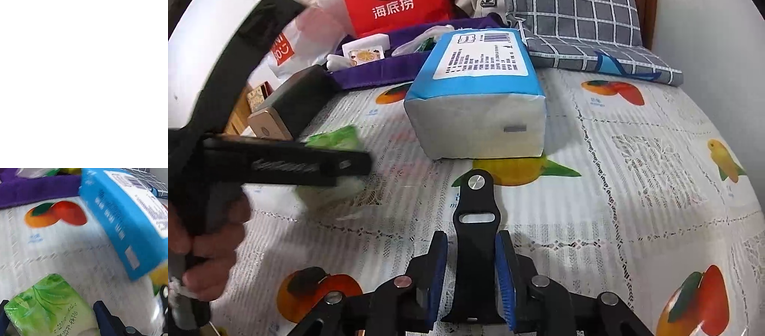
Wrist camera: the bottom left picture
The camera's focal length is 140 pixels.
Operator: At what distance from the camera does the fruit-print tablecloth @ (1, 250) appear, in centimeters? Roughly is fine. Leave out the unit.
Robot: 13
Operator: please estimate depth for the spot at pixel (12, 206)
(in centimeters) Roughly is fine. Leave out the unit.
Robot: 17
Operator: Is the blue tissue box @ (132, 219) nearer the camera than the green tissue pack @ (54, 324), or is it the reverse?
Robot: green tissue pack
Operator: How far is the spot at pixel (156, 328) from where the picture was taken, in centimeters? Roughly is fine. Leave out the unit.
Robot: 13
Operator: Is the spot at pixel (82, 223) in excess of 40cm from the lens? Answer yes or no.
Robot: No.
